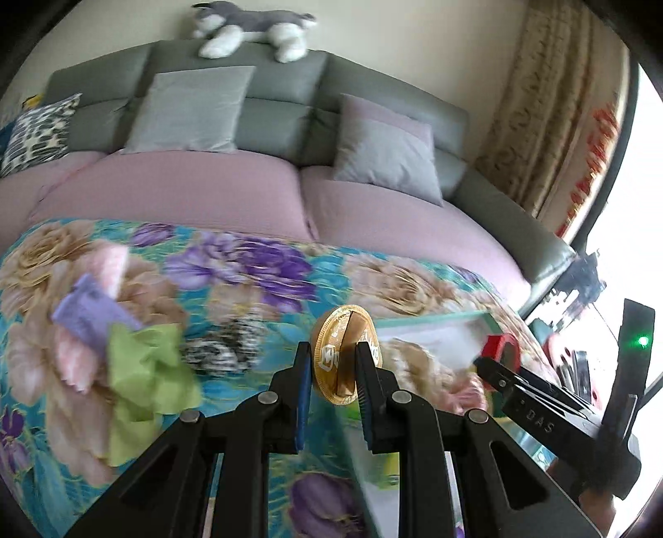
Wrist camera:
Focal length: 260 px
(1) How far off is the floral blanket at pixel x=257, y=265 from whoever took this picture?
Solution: 33.4 cm
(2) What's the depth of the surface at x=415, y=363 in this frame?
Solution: 23.0 cm
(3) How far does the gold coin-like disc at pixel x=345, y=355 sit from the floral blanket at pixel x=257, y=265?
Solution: 24.6 cm
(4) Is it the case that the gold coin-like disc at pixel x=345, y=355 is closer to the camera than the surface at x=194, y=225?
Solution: yes
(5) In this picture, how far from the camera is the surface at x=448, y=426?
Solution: 6.7 cm
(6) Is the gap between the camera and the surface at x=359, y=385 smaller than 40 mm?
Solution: no
